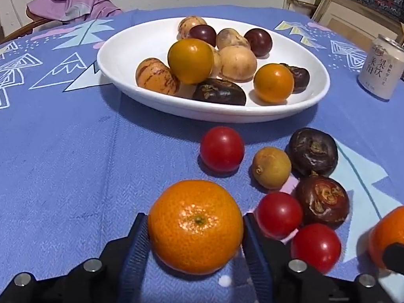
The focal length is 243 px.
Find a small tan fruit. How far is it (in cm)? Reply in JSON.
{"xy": [270, 167], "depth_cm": 15.1}
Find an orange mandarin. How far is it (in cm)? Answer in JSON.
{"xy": [195, 222], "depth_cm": 10.0}
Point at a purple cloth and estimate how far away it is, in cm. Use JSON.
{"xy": [67, 2], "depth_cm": 74.4}
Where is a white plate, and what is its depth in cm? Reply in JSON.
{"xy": [127, 65], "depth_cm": 25.2}
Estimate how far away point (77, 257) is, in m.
0.122
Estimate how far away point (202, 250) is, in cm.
9.8
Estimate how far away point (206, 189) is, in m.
0.112
